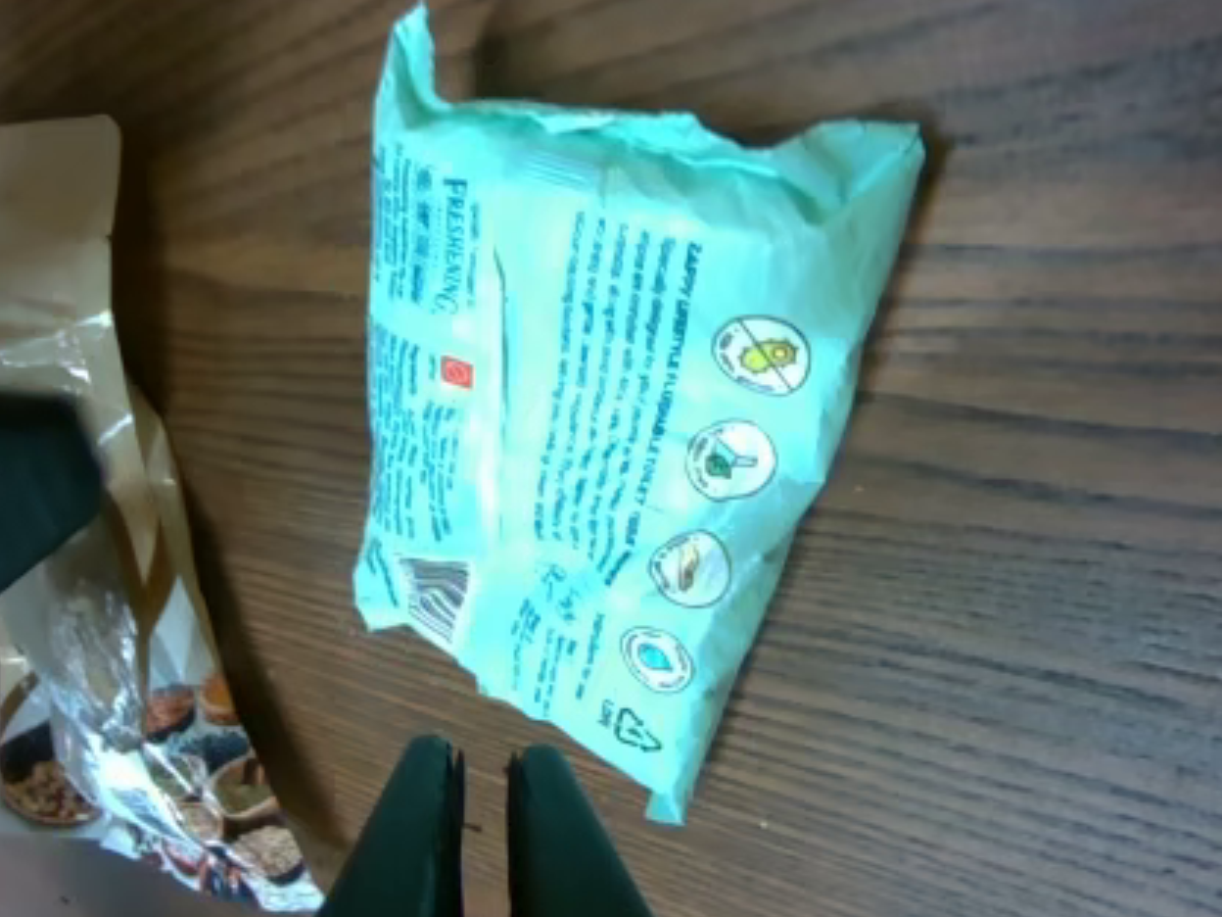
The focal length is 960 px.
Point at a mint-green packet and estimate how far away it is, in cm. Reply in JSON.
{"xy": [630, 268], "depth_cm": 12.4}
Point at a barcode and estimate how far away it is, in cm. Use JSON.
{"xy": [436, 577], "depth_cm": 17.0}
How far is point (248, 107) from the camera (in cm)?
19.5
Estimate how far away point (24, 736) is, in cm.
32.7
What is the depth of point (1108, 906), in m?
0.142
